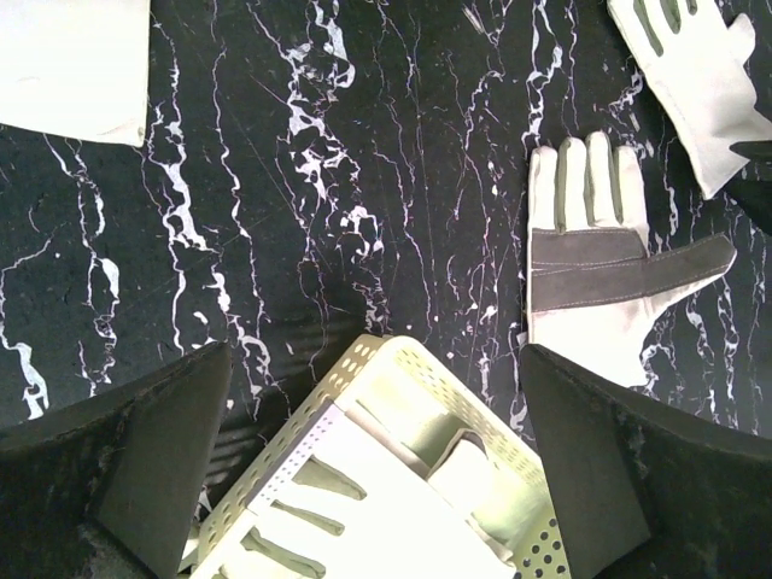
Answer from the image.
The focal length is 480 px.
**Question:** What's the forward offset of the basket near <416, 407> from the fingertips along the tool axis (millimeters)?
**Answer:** Looks like 105 mm.

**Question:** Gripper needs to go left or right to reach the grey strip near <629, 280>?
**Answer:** Confirmed: right.

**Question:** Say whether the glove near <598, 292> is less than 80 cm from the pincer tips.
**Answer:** Yes

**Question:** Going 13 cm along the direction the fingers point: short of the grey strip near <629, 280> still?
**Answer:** Yes

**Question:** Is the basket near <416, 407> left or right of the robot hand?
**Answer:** Going by the photo, right.

